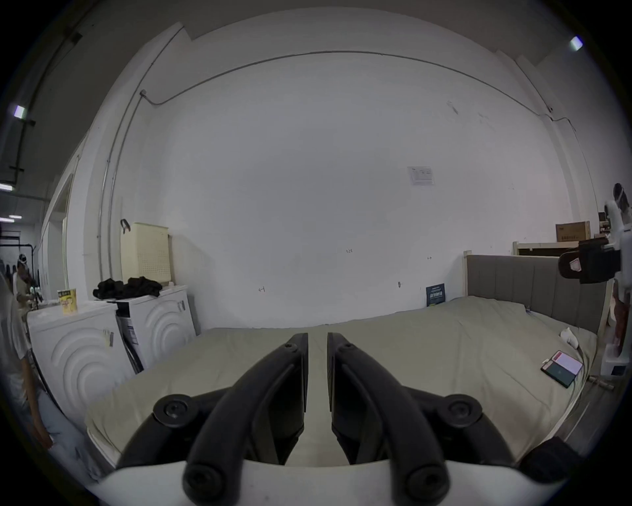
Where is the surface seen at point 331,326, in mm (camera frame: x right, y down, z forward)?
(101, 468, 1145)

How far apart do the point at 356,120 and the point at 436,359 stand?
5.457 feet

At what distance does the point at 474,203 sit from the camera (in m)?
1.207

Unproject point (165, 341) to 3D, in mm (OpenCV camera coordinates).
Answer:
(-950, 551, 841)

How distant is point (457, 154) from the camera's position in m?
1.207

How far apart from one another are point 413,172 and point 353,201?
0.564 metres

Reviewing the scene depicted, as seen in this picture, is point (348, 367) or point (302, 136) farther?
point (302, 136)

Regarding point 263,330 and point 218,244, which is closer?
point 263,330

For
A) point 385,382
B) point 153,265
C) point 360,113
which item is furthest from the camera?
point 360,113

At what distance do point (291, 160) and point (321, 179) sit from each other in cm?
28.2

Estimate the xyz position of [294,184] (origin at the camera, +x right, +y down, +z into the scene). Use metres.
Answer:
(-0.159, -0.500, 1.283)

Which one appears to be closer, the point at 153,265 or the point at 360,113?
the point at 153,265

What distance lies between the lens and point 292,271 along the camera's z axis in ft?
4.214

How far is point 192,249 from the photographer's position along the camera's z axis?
1323 mm

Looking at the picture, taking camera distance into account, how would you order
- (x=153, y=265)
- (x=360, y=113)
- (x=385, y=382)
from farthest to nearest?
(x=360, y=113), (x=153, y=265), (x=385, y=382)

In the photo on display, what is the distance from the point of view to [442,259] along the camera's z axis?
1233 millimetres

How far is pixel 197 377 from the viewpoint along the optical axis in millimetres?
578

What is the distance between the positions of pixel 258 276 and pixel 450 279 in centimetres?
147.8

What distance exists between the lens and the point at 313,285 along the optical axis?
1276 millimetres

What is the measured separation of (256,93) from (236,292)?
1.827m

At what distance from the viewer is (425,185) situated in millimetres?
1236

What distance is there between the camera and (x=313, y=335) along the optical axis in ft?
3.362

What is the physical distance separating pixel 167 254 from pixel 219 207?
60.7 cm
